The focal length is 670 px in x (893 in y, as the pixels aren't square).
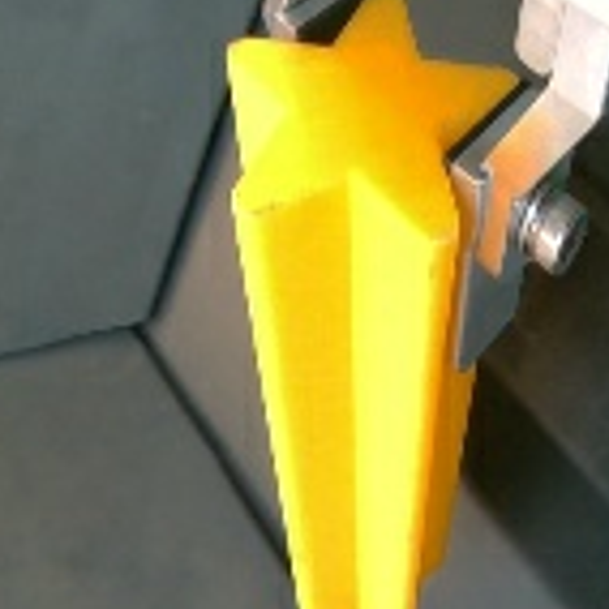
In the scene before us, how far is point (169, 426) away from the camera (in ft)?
1.41

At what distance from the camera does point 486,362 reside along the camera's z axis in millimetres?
299

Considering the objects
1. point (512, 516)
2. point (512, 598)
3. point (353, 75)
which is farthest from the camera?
point (512, 598)

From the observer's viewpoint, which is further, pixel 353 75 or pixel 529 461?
pixel 529 461

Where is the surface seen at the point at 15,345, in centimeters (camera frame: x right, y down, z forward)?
(-19.2, 2.1, 46.5)

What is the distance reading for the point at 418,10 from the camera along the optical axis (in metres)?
0.33

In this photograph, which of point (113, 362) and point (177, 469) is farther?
point (113, 362)

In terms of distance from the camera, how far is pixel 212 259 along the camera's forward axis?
0.42 meters

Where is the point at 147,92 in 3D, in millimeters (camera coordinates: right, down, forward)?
(-88, -90, 401)

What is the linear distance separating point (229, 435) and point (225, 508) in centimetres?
3.5

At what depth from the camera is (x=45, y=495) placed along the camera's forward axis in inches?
16.53

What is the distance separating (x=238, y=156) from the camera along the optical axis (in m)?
0.41

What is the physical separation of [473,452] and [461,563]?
0.06m

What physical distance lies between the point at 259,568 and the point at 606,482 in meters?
0.20

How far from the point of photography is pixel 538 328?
28.4 cm

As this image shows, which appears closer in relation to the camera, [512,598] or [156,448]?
[512,598]

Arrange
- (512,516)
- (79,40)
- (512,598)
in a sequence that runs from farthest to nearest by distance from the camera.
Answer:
(79,40)
(512,598)
(512,516)

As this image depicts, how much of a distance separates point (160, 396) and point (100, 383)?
43mm

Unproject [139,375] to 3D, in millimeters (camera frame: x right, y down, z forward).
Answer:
(-107, 35, 448)

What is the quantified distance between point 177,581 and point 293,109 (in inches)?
12.00

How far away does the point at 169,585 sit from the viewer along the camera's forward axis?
383mm

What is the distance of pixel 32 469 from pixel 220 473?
120 millimetres

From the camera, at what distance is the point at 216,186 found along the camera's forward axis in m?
0.41
